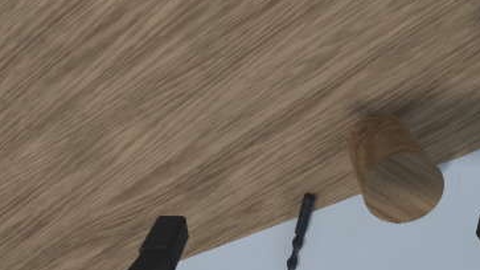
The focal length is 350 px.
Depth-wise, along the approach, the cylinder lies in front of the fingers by 106 mm.
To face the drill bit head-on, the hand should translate 7 mm to the left and 145 mm down.
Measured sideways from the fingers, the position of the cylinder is 51 mm to the right.
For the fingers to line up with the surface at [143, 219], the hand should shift 158 mm to the left.
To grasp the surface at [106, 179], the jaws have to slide left.
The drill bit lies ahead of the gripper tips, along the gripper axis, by 171 mm.
